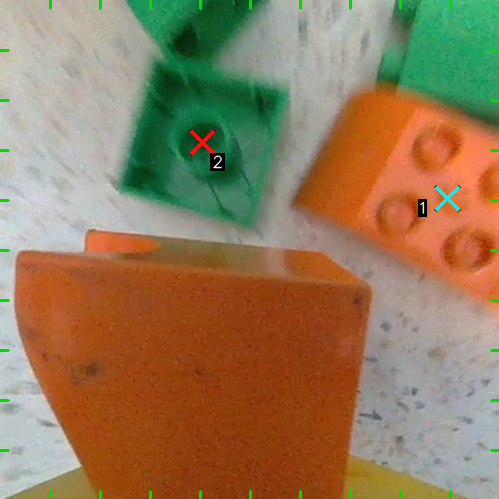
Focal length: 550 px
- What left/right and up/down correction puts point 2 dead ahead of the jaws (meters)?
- left: 0.006 metres, up: 0.044 metres
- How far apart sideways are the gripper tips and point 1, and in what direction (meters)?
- right: 0.046 metres
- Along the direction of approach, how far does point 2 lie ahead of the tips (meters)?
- about 0.053 metres
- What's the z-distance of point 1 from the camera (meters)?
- about 0.115 metres
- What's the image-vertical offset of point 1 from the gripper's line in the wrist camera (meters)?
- up: 0.035 metres
